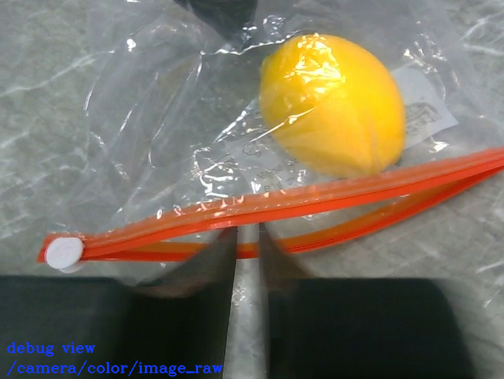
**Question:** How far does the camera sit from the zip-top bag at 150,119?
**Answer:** 228 mm.

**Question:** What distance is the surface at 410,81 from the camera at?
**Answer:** 202 mm.

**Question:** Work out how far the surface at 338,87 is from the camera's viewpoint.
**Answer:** 153 mm.

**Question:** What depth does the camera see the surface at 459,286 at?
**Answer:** 173 mm.

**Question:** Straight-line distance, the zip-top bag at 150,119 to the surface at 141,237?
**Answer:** 126 mm.

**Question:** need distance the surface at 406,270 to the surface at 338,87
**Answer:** 111 mm.

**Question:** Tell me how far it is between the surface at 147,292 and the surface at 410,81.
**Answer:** 215 mm.

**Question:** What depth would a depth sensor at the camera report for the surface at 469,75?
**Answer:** 197 mm.

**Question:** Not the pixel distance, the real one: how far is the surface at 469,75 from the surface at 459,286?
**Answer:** 132 mm.

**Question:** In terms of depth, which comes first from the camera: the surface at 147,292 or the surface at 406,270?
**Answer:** The surface at 147,292.

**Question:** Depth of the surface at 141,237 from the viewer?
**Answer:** 129 mm.

